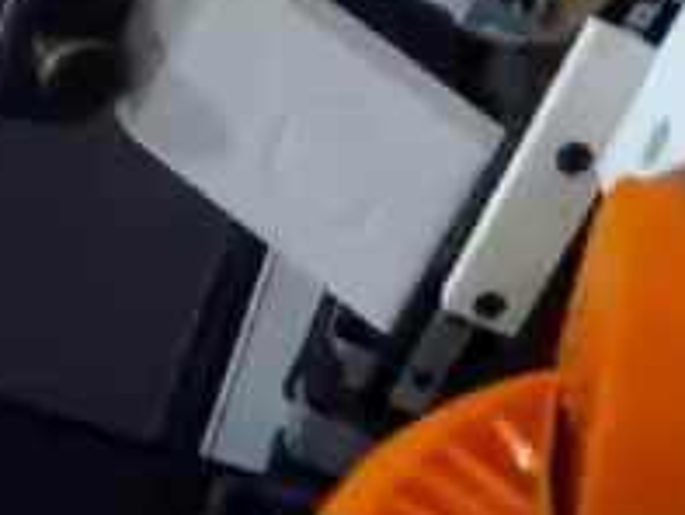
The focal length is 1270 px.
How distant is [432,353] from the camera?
300 millimetres

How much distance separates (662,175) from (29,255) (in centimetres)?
171.7

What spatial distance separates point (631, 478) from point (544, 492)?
14mm

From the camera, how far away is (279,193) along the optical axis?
317mm

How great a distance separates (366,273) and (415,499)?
14.3 centimetres

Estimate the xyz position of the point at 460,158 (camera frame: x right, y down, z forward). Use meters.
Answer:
(0.028, -0.023, 0.298)

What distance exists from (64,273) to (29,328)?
9.0cm

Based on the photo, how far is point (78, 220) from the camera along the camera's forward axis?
1894 mm

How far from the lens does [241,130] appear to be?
320 mm

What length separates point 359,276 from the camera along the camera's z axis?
0.310 metres

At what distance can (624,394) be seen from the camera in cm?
16.3

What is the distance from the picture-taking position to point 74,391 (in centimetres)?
184.6

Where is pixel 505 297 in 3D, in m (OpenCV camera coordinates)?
(0.036, 0.009, 0.283)

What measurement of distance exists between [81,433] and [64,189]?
14.91 inches

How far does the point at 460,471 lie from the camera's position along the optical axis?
0.172 m

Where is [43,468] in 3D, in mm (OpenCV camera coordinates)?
(-370, 269, 1686)

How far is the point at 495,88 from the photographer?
1.183 feet
